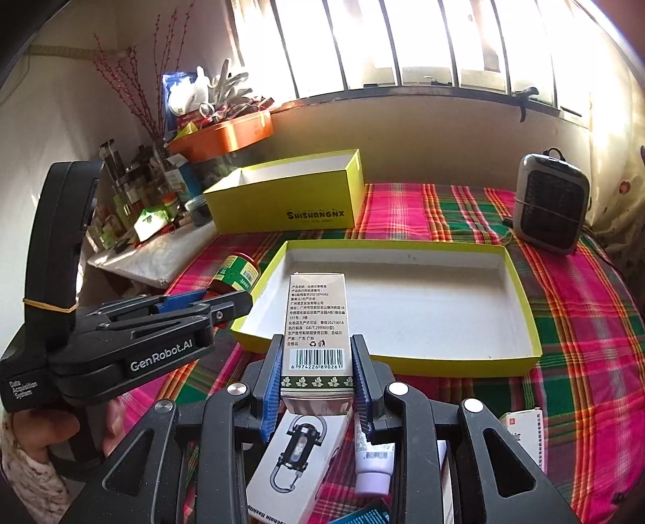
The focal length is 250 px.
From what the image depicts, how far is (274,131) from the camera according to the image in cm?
62.0

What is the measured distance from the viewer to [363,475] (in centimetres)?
12.0

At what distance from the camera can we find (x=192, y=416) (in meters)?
0.065

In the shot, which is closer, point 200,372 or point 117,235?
point 200,372

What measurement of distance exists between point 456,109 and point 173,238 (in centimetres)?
74.4

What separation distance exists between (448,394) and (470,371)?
0.083 ft

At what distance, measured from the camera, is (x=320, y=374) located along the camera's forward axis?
0.097 metres

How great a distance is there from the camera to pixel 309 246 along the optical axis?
12.48 inches

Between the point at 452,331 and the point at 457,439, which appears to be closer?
the point at 457,439

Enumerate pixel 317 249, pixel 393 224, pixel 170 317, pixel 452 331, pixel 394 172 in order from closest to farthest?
pixel 170 317 → pixel 452 331 → pixel 317 249 → pixel 393 224 → pixel 394 172

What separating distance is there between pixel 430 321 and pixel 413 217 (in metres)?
0.214

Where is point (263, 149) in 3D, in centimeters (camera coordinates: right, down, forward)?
(-17.0, -37.6, 65.2)

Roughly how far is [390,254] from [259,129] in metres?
0.484

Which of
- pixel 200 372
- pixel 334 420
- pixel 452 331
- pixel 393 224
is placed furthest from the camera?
pixel 393 224

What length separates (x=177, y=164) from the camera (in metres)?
0.538

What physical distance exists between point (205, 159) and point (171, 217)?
199 millimetres

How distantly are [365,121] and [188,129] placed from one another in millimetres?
440

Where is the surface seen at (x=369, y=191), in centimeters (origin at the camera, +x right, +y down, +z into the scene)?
(10.1, -17.7, 48.5)

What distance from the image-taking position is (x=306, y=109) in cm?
55.9

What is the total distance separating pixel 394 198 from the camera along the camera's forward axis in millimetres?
440

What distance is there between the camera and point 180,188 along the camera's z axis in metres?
0.575

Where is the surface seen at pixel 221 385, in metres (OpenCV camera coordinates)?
(-0.098, 0.106, 0.214)

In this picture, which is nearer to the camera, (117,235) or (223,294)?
(223,294)
